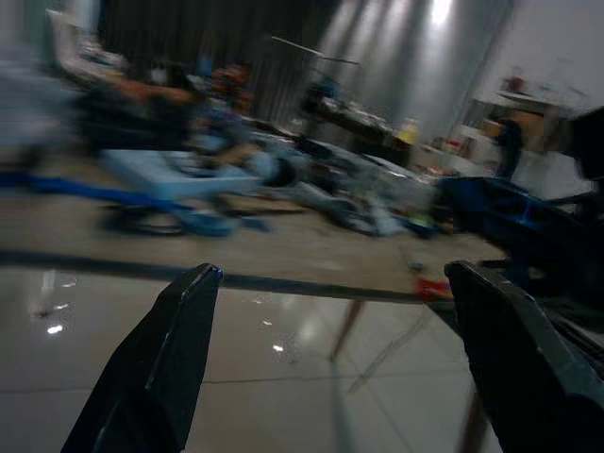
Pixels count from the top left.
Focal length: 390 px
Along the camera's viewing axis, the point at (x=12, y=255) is 277 millimeters out.
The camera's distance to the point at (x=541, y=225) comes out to 187 millimeters.
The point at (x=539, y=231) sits 188 millimeters from the camera.
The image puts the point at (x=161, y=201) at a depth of 410 millimeters.
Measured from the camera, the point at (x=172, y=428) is 69 millimeters away.
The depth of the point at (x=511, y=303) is 81 millimeters.
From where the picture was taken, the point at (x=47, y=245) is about 293 millimeters away.
